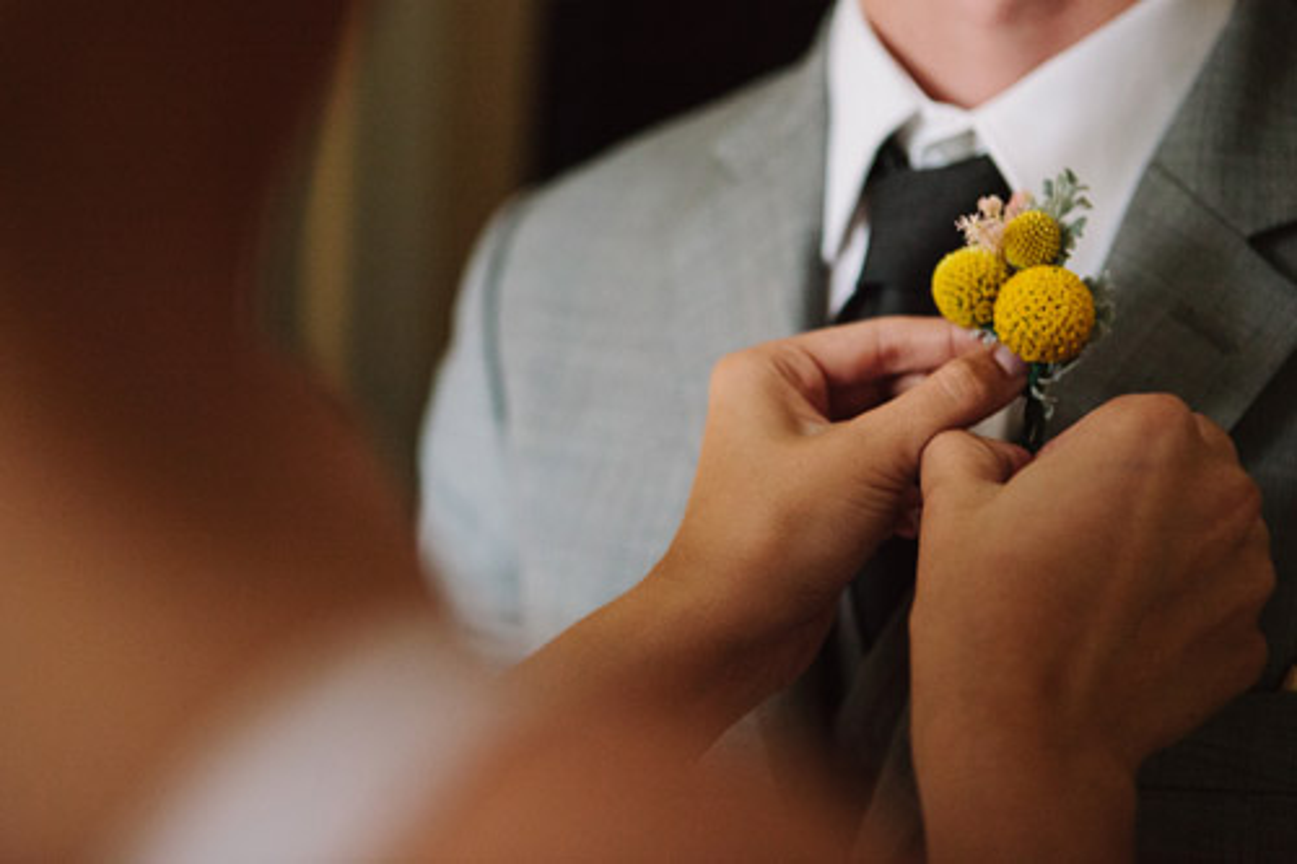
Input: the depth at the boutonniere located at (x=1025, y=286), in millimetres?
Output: 475 mm
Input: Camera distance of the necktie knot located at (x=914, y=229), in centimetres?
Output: 59.6 cm
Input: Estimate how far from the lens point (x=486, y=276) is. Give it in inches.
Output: 30.8 in
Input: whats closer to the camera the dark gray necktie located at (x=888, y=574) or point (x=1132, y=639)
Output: point (x=1132, y=639)
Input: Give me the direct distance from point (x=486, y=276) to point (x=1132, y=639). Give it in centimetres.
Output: 39.6 cm
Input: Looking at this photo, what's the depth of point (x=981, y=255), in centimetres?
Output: 48.3 cm
